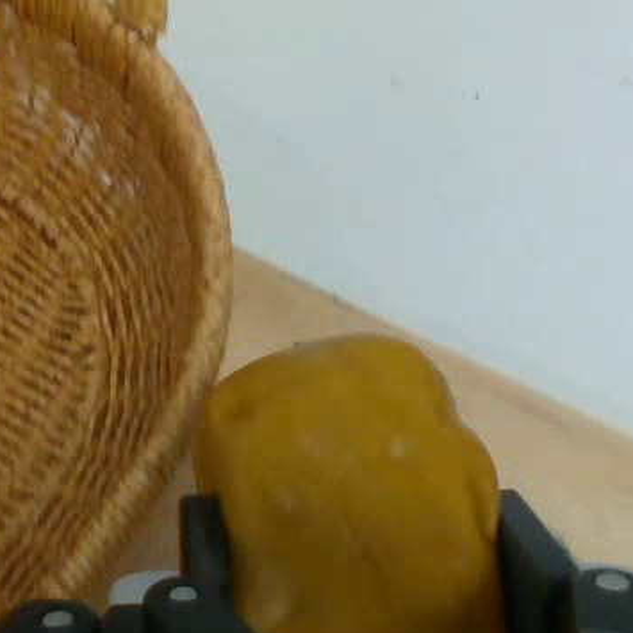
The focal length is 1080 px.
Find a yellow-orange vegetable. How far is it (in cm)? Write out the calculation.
Location: (355, 507)
Edge pixels: (233, 549), (498, 515)
Size in the image = sqrt((498 - 233)^2 + (549 - 515)^2) = 267 px
Real size ≈ 4.3 cm
Distance from the camera = focal length * real size / size in the image = 1080 * 4.3 / 267 = 17.4 cm
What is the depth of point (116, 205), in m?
0.358
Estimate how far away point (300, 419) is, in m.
0.180
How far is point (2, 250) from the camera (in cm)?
36.9
